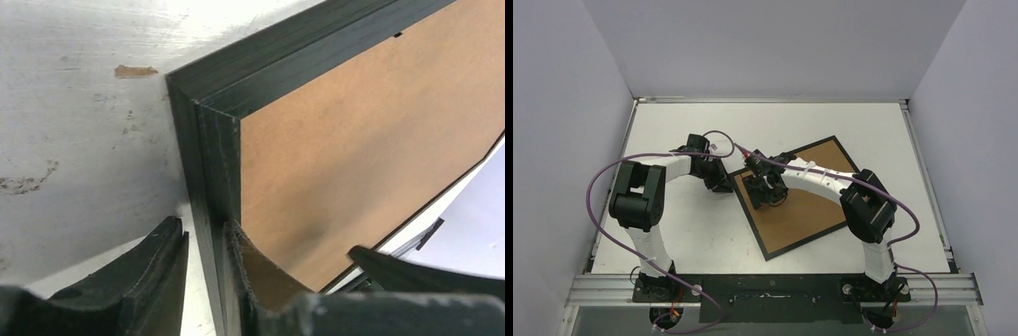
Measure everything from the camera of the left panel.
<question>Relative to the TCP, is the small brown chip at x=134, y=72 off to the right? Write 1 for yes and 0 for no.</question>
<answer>0</answer>
